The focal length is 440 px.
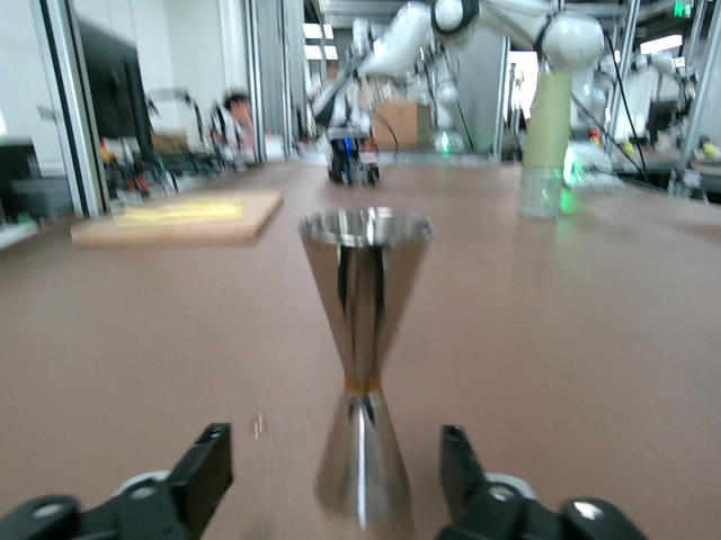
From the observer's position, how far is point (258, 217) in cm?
63.9

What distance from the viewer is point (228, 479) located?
15.3 centimetres

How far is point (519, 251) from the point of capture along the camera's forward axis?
55.5 centimetres

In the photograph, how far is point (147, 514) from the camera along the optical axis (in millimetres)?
99

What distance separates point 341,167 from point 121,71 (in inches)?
29.64

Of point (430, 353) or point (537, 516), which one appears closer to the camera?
point (537, 516)

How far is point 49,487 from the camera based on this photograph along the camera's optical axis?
18.3 centimetres

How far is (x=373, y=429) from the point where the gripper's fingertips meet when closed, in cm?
2.2

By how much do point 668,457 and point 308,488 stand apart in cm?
16.9

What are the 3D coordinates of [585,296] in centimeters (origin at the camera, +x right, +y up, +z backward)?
(20.6, -2.0, -40.4)

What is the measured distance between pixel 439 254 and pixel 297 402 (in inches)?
13.06

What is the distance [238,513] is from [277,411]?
0.220ft

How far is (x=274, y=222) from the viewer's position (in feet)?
2.31

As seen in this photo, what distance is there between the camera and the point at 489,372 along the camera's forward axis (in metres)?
0.28

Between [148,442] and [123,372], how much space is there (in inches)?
3.07

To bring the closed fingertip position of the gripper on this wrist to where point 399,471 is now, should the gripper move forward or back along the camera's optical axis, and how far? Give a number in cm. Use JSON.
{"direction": "forward", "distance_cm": 2.3}

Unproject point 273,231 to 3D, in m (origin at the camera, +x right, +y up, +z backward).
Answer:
(-0.134, 0.064, -0.643)

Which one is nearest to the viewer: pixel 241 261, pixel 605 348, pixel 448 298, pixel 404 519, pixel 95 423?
pixel 404 519

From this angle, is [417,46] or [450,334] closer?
[450,334]

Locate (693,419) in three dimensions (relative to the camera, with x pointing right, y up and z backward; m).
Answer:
(0.176, -0.077, -0.231)

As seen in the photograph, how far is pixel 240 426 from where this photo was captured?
0.22 meters

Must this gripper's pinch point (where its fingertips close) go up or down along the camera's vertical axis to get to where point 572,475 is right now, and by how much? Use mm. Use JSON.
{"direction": "down", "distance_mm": 27}

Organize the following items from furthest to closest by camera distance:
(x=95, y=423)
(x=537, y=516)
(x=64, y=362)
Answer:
(x=64, y=362) > (x=95, y=423) > (x=537, y=516)

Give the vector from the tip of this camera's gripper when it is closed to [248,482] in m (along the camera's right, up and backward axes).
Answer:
(-0.040, -0.027, -0.023)

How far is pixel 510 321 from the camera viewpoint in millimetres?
350

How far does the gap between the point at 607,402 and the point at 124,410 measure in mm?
268

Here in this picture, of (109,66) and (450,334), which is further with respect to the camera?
(109,66)
